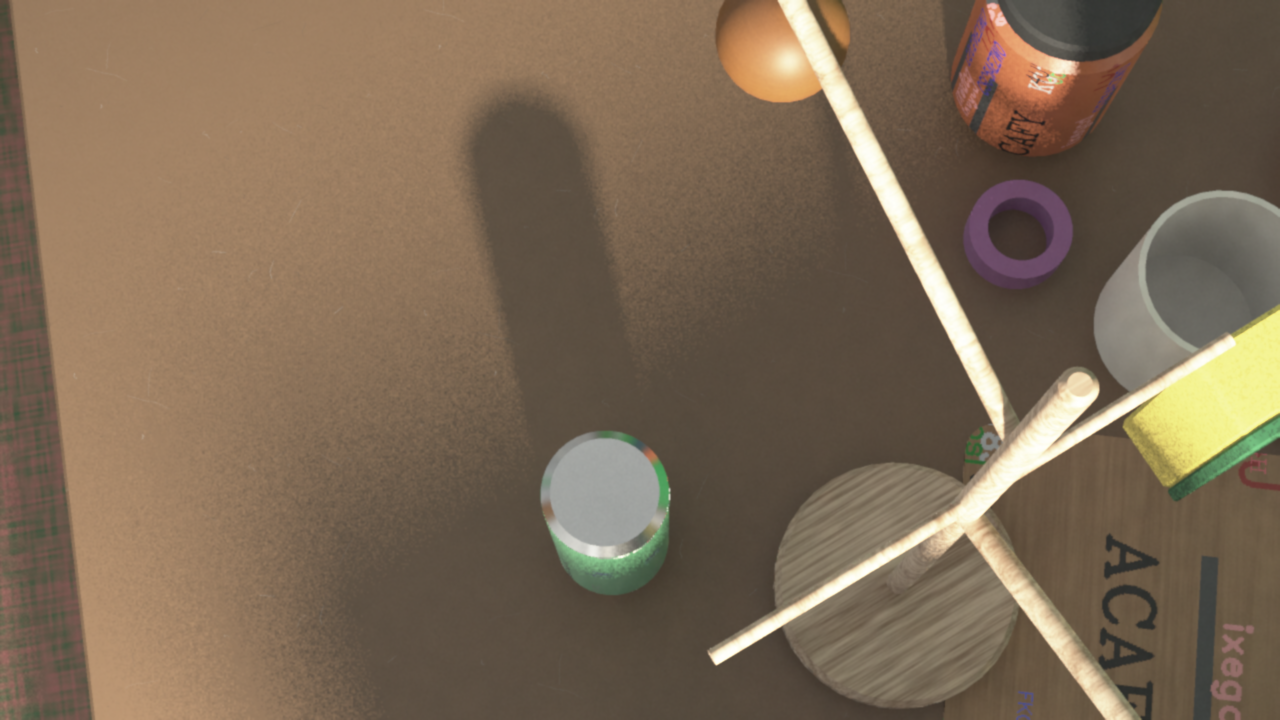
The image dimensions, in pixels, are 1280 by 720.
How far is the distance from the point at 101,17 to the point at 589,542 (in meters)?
0.409

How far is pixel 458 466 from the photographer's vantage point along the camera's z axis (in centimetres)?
94.0

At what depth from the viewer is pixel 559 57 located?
0.990 m

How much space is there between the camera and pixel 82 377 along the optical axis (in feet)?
3.126

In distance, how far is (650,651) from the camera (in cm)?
91.8

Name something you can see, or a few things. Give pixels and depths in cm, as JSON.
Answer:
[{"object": "can", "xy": [607, 511], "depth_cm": 79.9}]

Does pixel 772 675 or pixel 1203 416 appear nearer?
pixel 1203 416

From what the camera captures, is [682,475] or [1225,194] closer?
[1225,194]

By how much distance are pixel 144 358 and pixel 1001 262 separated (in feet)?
1.374

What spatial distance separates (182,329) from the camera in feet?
3.143

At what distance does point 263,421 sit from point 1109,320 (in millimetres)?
407

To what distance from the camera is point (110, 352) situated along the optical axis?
0.956 metres

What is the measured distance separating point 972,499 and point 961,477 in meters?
0.274

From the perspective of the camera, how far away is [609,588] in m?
0.896

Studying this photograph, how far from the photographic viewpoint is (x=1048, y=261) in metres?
0.942

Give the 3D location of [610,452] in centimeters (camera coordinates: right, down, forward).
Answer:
(-1.2, 3.8, 80.5)

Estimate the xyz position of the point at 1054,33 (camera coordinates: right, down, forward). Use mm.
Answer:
(180, -142, 848)

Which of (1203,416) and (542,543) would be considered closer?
(1203,416)
